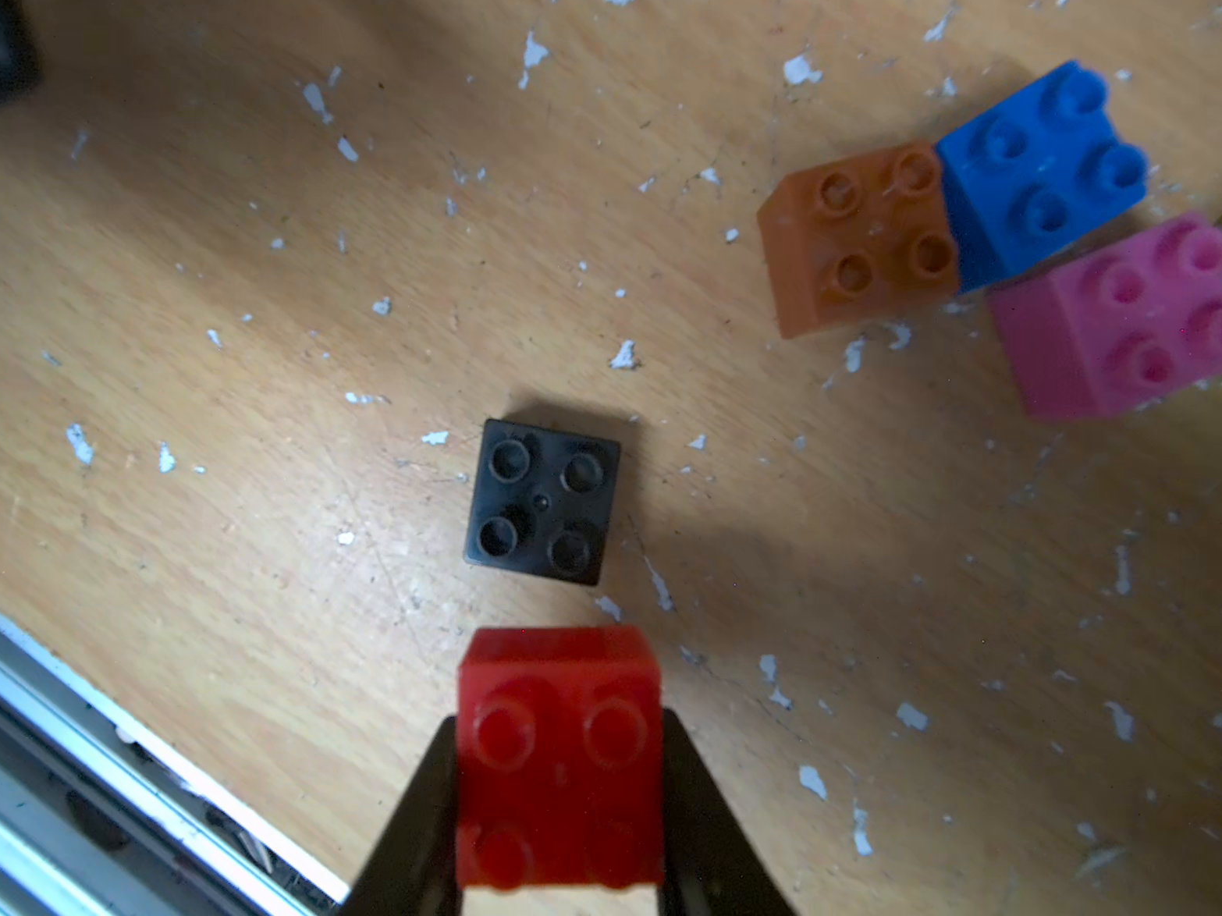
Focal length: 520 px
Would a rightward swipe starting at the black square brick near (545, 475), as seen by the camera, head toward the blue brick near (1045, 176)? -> Yes.
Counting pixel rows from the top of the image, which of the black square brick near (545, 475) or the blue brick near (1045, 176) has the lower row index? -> The blue brick.
